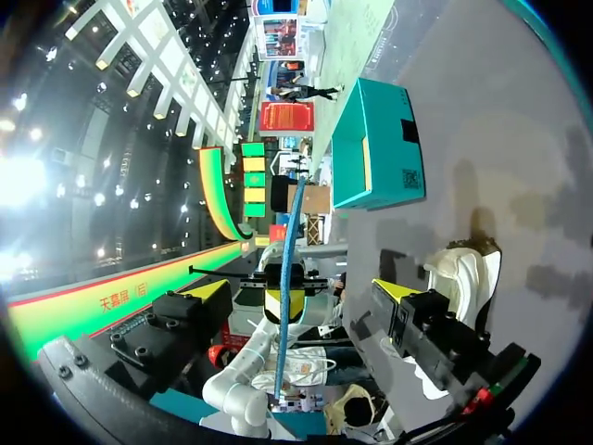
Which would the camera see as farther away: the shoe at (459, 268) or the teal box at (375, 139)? I think the teal box.
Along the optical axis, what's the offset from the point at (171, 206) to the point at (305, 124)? The point at (305, 124) is 3.5 feet farther back.
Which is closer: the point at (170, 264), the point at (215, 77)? The point at (170, 264), I think.
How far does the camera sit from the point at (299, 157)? Close to 24.3 feet.
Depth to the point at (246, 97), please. 25.1 feet, roughly.
